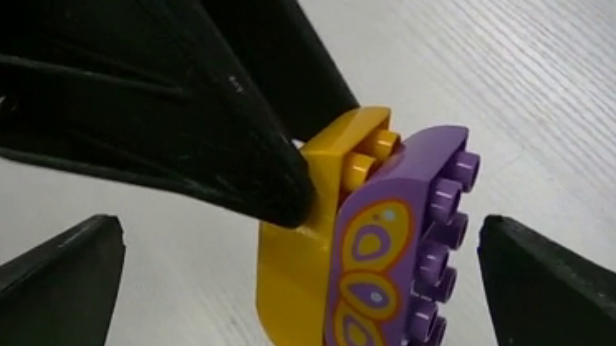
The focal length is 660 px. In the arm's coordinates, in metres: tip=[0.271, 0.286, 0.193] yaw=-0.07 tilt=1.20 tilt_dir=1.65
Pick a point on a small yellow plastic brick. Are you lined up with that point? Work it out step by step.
Small yellow plastic brick: at (293, 290)
Where the gripper would land if it went straight down: (297, 229)
Offset right in the image: about -0.004 m
Offset up in the image: about -0.013 m
Image right, in the arm's axes = (cos(yaw), sin(yaw)) = (cos(-0.07), sin(-0.07)) = (0.998, -0.070)
Image up, in the arm's axes = (-sin(yaw), cos(yaw)) = (0.070, 0.998)
Move = offset right * image right + offset up * image up = -0.004 * (0.998, -0.070) + (-0.013) * (0.070, 0.998) = (-0.005, -0.013) m
Goal = tip + move = (0.271, 0.286) + (-0.005, -0.013) = (0.266, 0.273) m
Distance to move = sqrt((-0.005)^2 + (-0.013)^2) = 0.014 m
Lined up (within 0.02 m)? 0.014 < 0.02, so yes
